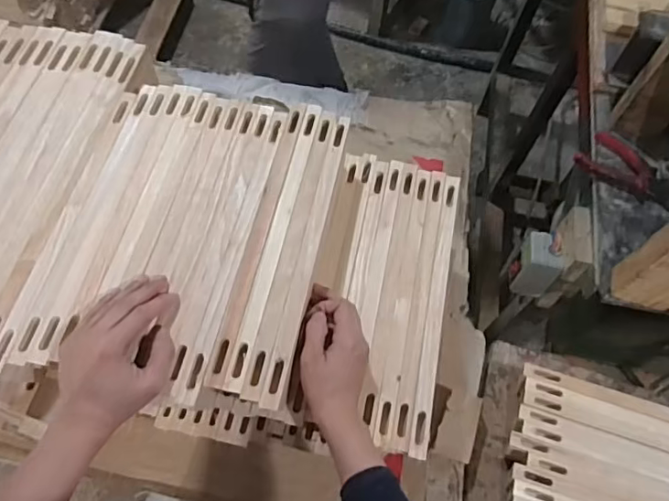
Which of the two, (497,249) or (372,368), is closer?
(372,368)

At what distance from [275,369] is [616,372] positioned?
1152 millimetres

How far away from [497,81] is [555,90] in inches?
25.62

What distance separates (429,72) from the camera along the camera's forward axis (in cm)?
211.0

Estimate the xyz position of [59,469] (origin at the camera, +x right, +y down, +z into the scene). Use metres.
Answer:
(-0.228, 0.182, 0.452)

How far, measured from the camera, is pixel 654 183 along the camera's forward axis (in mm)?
844

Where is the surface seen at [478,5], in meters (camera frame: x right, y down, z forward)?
(0.524, -0.893, 2.029)

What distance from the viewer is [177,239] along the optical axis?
0.603 metres

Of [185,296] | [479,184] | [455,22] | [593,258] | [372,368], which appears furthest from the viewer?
[455,22]

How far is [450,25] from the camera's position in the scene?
2.194m

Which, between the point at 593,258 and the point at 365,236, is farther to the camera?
the point at 593,258

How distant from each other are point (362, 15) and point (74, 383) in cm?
208.7

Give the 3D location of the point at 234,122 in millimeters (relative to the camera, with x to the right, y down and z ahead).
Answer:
(-125, -161, 689)

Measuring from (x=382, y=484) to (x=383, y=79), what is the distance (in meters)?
1.791

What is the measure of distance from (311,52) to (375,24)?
0.808 meters

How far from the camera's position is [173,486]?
2.293 feet

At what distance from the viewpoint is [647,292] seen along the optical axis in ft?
2.336

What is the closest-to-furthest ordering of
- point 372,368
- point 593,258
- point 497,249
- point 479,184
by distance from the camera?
1. point 372,368
2. point 593,258
3. point 497,249
4. point 479,184

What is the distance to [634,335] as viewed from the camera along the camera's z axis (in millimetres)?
1246

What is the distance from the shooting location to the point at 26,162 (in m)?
0.640

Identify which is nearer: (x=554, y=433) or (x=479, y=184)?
(x=554, y=433)

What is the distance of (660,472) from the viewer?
0.731 m

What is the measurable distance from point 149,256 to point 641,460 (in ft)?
2.218
